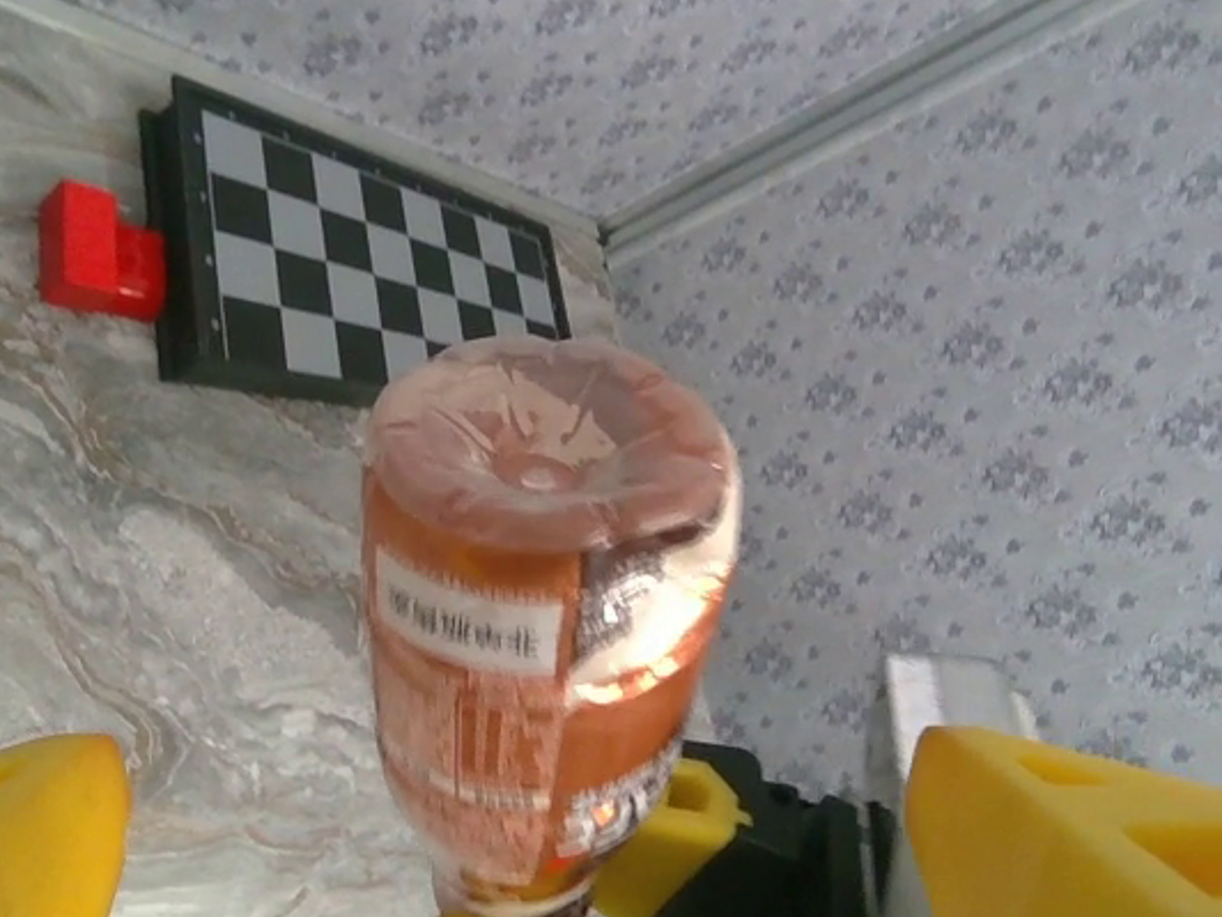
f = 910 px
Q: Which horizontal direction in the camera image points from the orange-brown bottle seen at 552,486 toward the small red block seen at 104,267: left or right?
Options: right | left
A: left
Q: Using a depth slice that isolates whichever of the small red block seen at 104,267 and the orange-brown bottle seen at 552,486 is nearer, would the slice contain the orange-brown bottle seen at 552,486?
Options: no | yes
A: yes
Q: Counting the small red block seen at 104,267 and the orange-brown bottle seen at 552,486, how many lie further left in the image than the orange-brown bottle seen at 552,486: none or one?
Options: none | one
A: one
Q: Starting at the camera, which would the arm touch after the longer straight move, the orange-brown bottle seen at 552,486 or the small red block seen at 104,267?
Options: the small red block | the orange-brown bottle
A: the small red block
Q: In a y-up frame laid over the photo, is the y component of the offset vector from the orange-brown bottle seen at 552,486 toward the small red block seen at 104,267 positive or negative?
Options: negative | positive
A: positive
